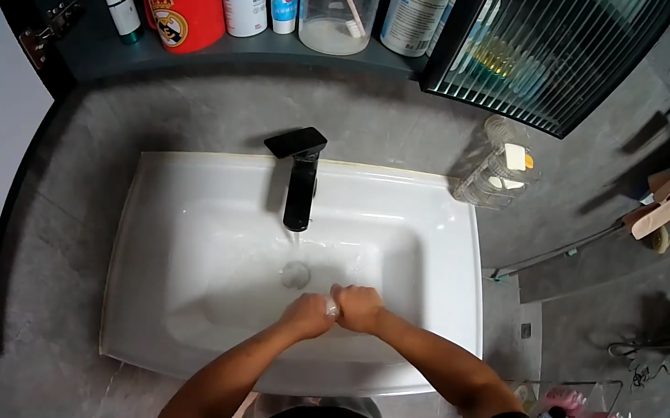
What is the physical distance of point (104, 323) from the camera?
16.52 inches

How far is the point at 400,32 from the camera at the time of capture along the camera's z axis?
255 millimetres

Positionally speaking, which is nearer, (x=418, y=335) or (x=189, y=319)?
(x=418, y=335)

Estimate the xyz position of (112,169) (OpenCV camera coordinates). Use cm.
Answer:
(-44.7, -8.9, 43.9)

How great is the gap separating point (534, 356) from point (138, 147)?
7.480ft

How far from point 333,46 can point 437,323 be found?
524 millimetres

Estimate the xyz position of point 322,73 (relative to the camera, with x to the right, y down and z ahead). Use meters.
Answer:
(-0.017, -0.202, 0.387)

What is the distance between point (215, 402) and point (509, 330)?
1751 millimetres

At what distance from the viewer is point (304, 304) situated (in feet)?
1.528

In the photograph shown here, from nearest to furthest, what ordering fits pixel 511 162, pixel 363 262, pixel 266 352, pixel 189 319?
1. pixel 266 352
2. pixel 511 162
3. pixel 189 319
4. pixel 363 262

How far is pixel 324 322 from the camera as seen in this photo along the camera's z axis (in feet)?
1.553

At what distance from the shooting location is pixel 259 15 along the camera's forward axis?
0.247 m

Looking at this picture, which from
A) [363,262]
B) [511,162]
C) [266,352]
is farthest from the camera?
[363,262]

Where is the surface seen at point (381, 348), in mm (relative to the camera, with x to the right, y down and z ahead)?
(92, 270, 499)

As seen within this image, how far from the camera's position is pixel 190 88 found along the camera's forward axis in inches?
15.96

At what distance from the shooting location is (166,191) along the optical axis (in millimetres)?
555

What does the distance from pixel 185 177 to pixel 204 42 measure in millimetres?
385

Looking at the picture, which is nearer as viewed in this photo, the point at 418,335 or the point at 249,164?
the point at 418,335

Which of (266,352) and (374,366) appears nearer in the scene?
(266,352)

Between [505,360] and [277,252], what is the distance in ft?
5.280

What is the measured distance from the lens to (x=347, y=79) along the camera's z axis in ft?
1.293

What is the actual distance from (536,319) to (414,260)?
155.1cm

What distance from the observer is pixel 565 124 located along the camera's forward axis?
0.917ft
